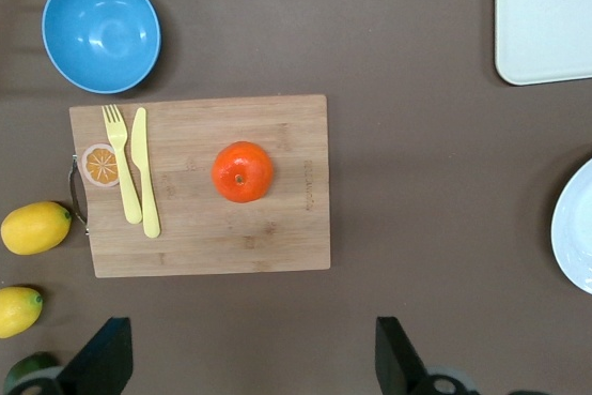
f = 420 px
To be level with the bamboo cutting board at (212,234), the gripper must still advance 393 mm.
To touch the orange at (243,167), the robot must shift its gripper 35 mm to the left, 36 mm up and 324 mm forward.
Compared with the fingertips, the bamboo cutting board sits off to the side by 84 mm to the left.
